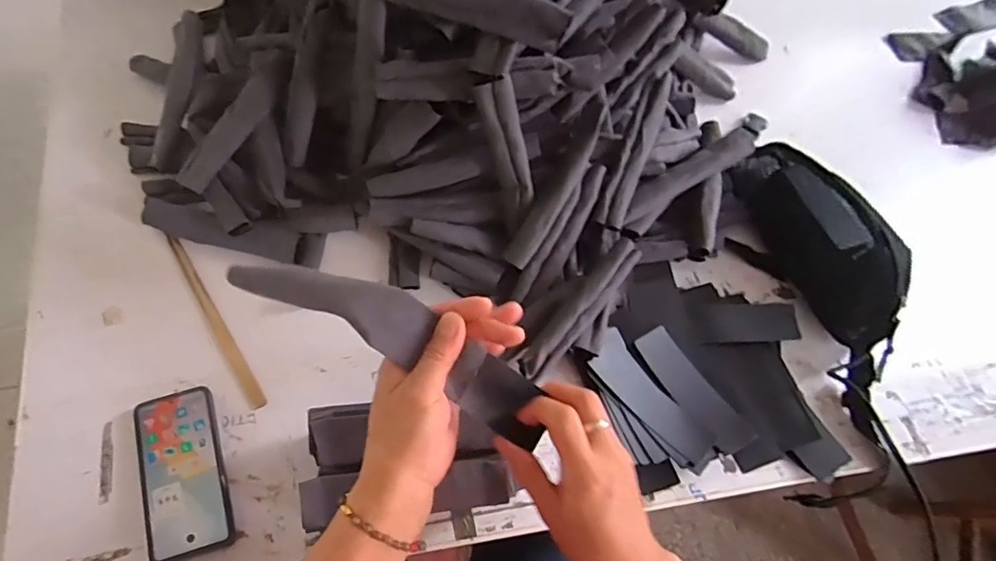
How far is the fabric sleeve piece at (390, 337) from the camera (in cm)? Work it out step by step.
Opposite edges: (231, 267), (539, 440)
Real span ≈ 24.9 cm
Span in pixels = sqrt((539 - 231)^2 + (440 - 267)^2) = 353 px
Focal length ≈ 530 px
Distance = focal length * real span / span in pixels = 530 * 24.9 / 353 = 37.4 cm
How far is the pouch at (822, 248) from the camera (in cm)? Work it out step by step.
Opposite edges: (743, 161), (896, 327)
Real span ≈ 26.7 cm
Span in pixels = sqrt((896 - 743)^2 + (327 - 161)^2) = 226 px
Distance = focal length * real span / span in pixels = 530 * 26.7 / 226 = 62.6 cm
